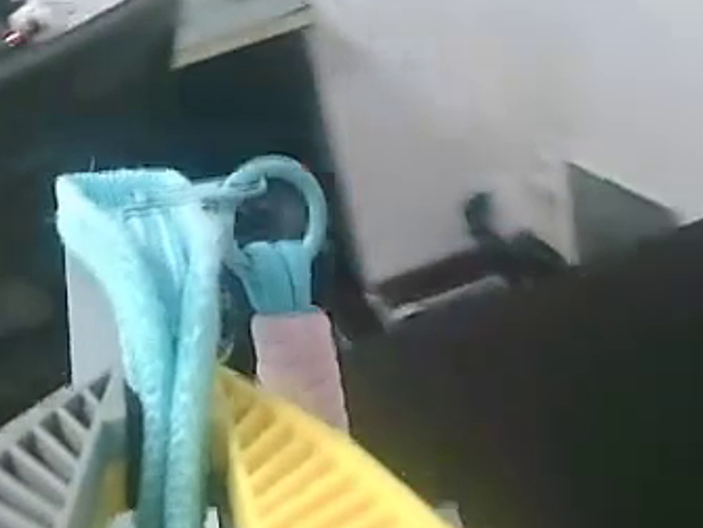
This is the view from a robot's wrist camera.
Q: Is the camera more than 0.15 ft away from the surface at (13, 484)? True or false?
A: True.
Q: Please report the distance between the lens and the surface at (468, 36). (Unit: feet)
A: 5.3 ft or so.
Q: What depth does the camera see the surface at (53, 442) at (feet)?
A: It's roughly 0.4 ft from the lens.
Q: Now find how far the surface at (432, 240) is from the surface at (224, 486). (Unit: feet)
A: About 5.3 ft.
